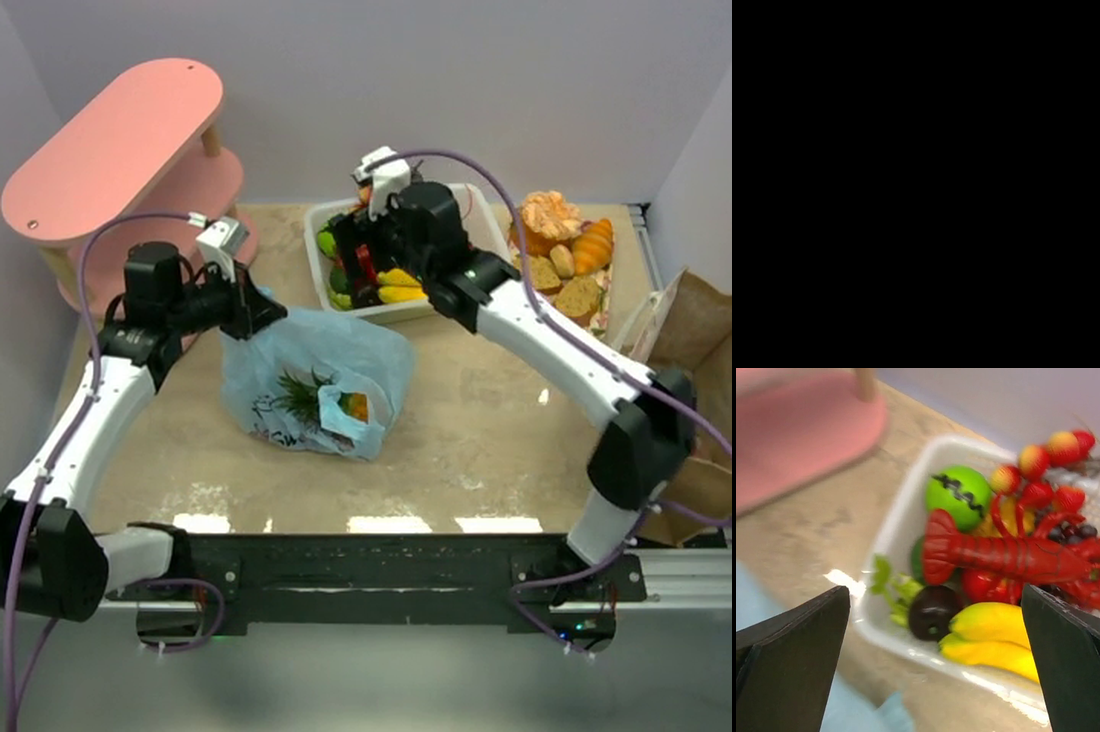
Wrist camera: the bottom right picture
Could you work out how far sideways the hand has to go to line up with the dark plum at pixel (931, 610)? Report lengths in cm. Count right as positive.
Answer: -0.4
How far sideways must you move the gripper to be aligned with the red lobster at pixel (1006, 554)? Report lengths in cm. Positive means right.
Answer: +7.2
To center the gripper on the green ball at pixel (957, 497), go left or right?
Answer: right
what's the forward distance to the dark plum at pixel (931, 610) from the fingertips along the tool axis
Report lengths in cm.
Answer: 6.6
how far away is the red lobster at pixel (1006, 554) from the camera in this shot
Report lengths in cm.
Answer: 30.1
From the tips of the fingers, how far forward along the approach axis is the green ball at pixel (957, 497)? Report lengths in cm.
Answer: 17.6
